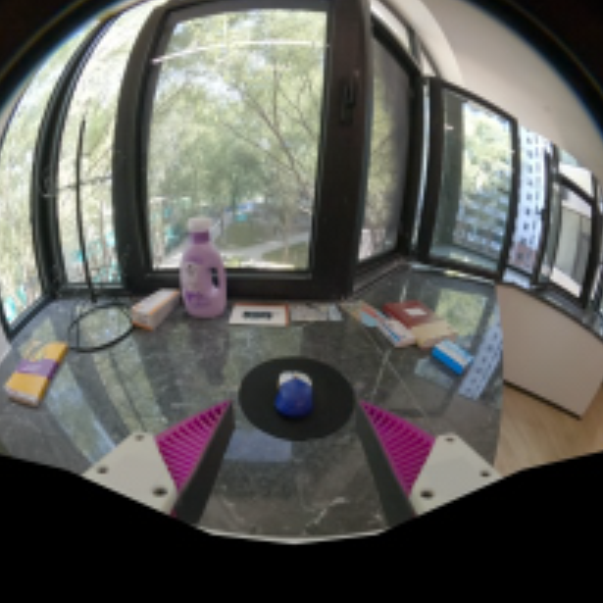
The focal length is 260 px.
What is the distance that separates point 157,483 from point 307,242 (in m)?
0.780

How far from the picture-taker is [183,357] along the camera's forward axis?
526mm

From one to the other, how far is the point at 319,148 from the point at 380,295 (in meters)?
0.553

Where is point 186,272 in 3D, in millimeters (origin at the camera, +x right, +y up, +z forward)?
(-299, 79, 625)

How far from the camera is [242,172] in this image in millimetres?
674

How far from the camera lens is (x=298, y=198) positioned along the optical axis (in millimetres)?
731

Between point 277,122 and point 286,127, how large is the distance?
0.032m

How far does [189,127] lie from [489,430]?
3.533 feet

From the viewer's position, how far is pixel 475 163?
100.9 centimetres

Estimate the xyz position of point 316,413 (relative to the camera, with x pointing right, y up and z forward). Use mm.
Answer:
(27, -197, 427)

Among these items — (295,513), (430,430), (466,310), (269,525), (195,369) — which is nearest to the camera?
(269,525)

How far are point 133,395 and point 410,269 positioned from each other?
1306mm

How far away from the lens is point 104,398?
1.211ft

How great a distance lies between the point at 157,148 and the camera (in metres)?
0.586

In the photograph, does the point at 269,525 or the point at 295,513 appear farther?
the point at 295,513

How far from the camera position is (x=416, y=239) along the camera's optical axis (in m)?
1.301

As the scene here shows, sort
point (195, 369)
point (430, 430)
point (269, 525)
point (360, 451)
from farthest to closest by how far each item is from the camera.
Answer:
point (195, 369)
point (430, 430)
point (360, 451)
point (269, 525)

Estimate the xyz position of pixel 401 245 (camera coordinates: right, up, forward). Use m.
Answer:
(0.547, 0.308, 1.314)

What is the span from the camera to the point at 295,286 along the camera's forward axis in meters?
0.793

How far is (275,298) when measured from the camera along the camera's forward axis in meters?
0.807

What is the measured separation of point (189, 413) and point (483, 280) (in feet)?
5.305

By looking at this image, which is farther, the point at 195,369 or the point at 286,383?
the point at 195,369

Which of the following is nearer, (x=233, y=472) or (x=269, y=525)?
(x=269, y=525)
